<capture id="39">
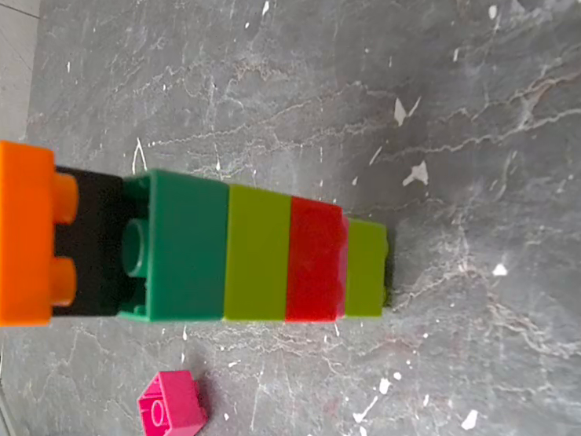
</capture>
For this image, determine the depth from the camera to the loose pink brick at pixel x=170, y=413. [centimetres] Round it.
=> 27
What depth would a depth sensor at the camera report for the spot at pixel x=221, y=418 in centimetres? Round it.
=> 27
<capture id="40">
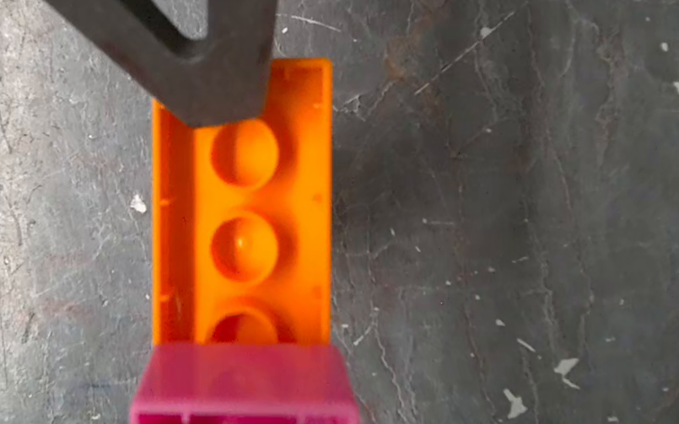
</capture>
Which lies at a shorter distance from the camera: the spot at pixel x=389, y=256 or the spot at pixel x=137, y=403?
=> spot at pixel x=137, y=403
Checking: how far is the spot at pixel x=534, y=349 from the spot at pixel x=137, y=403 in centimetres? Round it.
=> 20
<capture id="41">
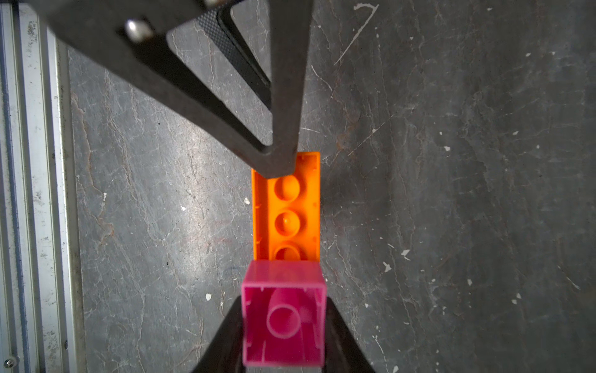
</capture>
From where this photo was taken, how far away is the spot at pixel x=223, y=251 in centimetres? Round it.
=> 24
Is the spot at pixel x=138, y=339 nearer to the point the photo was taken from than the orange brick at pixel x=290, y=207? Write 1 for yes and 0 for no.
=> 0
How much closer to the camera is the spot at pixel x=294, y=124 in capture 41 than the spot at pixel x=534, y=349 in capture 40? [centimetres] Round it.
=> 17
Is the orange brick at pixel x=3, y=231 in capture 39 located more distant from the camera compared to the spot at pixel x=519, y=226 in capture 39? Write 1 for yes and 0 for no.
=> 0
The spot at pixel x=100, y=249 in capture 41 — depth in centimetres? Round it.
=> 24
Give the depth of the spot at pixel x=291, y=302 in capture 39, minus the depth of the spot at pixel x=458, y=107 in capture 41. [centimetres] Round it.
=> -7
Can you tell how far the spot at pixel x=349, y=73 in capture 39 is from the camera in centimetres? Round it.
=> 22
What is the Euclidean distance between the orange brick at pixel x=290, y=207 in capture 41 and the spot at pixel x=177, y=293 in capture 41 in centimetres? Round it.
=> 22
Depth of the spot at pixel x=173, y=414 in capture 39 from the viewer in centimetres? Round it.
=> 27
